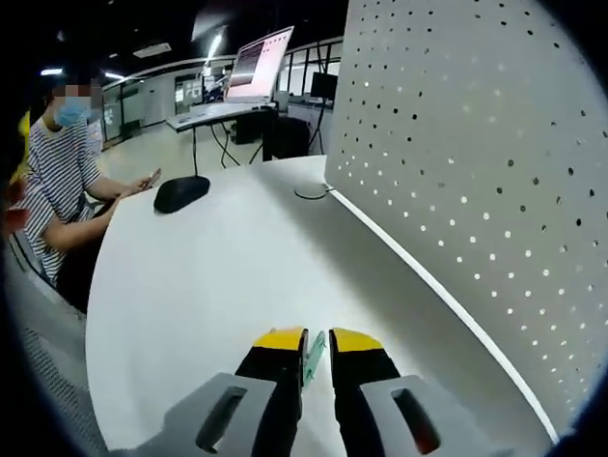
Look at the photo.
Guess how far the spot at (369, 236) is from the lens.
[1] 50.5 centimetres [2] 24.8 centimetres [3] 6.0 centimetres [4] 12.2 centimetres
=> 2
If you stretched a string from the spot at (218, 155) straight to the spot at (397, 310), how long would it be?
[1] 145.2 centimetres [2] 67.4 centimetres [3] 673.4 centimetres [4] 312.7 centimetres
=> 4
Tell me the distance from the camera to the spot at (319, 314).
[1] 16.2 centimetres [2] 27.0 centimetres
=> 1
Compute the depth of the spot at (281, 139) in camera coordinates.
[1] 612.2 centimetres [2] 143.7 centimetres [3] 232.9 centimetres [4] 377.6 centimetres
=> 3
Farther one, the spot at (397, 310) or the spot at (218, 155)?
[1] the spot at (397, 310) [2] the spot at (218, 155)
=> 2
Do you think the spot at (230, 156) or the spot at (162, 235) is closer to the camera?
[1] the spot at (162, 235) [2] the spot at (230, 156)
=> 1
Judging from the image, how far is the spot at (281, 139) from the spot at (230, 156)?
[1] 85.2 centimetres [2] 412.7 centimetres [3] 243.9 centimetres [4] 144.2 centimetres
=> 1
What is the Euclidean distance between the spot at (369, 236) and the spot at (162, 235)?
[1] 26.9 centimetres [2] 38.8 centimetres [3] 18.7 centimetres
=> 1
